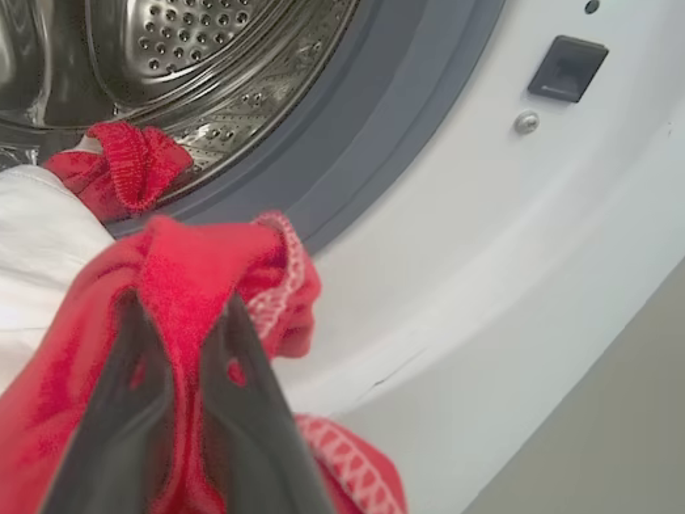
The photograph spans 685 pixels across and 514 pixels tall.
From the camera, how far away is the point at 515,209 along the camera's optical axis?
28.5 centimetres

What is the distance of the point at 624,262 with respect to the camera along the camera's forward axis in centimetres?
30.4

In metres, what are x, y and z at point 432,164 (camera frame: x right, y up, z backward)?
(0.033, 0.035, -0.258)

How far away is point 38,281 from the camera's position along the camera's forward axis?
7.74 inches

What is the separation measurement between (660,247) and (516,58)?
116 mm

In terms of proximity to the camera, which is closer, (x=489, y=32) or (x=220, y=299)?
(x=220, y=299)

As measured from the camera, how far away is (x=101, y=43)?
0.49m

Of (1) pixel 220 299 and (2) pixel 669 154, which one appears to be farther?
(2) pixel 669 154

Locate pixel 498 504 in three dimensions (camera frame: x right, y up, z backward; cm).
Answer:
(14.1, -23.3, -68.3)

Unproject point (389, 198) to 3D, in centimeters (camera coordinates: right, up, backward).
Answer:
(1.7, 2.3, -26.3)

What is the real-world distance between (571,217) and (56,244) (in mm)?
200

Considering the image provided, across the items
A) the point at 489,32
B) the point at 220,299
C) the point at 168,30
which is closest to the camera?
the point at 220,299

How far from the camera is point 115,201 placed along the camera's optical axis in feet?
0.91

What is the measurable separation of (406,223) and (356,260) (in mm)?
25

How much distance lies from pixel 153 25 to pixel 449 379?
0.35m

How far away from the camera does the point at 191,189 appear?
0.965ft

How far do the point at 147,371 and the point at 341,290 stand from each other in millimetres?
209

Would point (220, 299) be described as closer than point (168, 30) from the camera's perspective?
Yes

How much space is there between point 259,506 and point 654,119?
23.4 cm

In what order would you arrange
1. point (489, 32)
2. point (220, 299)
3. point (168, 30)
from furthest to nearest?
point (168, 30)
point (489, 32)
point (220, 299)

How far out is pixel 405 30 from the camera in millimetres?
222

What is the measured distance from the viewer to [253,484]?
7.1 cm

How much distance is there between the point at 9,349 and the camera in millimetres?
172
